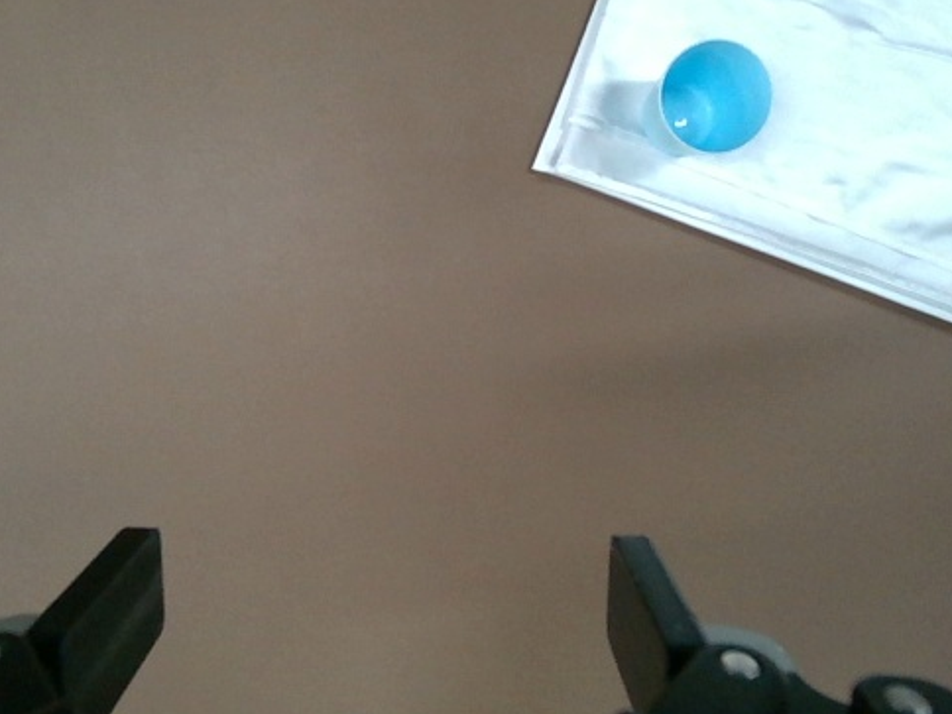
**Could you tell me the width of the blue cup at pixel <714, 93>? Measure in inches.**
~3.1 in.

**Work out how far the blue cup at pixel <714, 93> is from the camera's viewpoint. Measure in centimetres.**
~54.7 cm.

